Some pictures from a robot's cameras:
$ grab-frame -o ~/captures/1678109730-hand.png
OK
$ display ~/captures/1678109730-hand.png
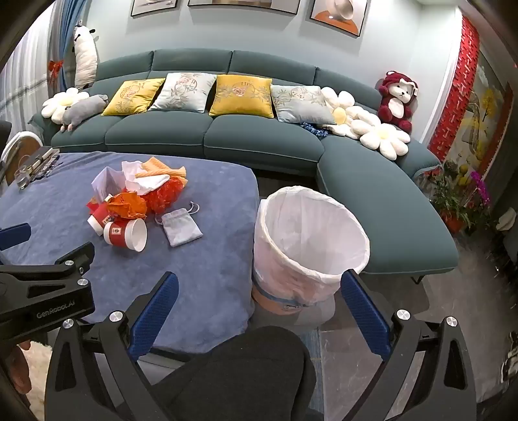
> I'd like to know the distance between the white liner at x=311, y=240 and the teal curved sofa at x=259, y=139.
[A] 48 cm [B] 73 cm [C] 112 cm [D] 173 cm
[B] 73 cm
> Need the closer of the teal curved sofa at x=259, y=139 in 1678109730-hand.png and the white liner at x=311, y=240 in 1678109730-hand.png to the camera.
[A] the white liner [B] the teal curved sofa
[A] the white liner
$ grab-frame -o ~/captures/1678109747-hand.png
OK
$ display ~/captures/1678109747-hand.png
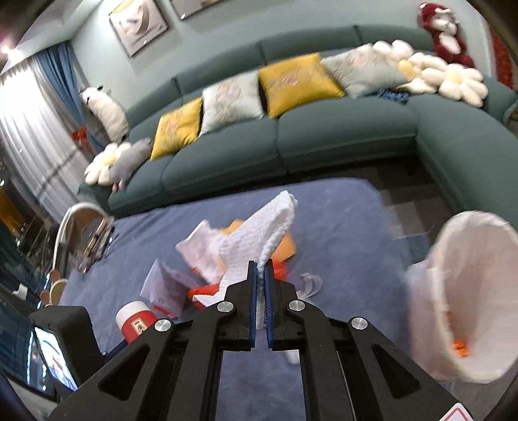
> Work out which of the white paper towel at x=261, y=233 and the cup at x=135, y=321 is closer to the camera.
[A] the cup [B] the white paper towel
[B] the white paper towel
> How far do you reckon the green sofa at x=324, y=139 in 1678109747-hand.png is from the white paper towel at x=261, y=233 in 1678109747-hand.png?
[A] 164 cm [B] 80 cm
[B] 80 cm
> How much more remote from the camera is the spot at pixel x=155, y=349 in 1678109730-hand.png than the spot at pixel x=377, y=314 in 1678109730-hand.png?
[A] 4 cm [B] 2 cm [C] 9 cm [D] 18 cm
[D] 18 cm
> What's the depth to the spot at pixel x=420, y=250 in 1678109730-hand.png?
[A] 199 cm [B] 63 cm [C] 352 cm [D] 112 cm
[B] 63 cm
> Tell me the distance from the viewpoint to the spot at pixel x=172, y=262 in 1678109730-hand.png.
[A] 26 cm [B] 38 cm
[B] 38 cm
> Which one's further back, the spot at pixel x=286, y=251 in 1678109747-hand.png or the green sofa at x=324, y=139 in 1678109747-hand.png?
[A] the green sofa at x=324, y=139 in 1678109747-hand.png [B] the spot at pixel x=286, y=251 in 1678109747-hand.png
[A] the green sofa at x=324, y=139 in 1678109747-hand.png
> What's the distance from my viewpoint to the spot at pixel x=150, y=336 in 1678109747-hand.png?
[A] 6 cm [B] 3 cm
[A] 6 cm
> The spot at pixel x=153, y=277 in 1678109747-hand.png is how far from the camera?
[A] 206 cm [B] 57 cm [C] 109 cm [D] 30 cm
[D] 30 cm
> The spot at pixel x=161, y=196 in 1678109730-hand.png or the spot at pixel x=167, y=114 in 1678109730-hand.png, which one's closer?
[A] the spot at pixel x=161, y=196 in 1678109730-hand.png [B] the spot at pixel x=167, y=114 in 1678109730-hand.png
[A] the spot at pixel x=161, y=196 in 1678109730-hand.png
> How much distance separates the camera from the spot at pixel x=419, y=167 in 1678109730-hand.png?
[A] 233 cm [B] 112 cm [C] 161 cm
[B] 112 cm
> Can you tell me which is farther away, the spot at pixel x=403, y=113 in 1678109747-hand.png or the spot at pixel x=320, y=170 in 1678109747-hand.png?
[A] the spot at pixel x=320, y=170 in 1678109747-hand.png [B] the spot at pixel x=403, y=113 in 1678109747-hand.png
[A] the spot at pixel x=320, y=170 in 1678109747-hand.png
